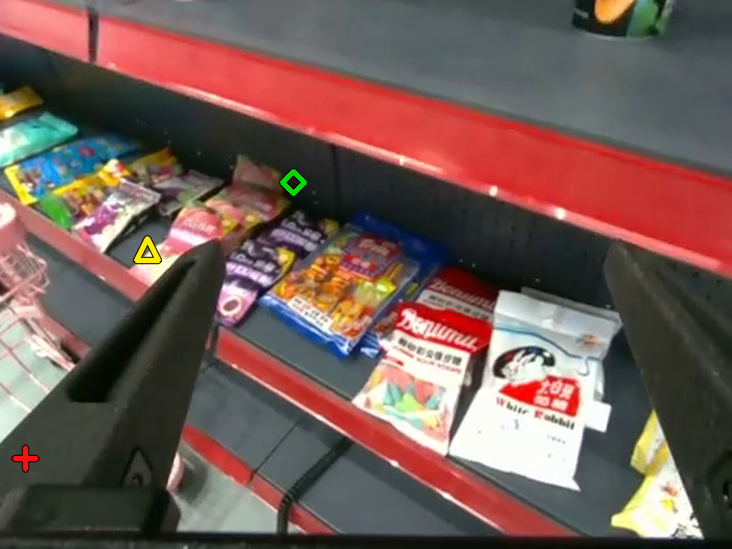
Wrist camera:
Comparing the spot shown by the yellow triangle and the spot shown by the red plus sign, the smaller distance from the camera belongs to the spot shown by the red plus sign.
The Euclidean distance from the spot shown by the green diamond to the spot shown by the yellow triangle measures 10.8 inches.
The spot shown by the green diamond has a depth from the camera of 35.6 inches.
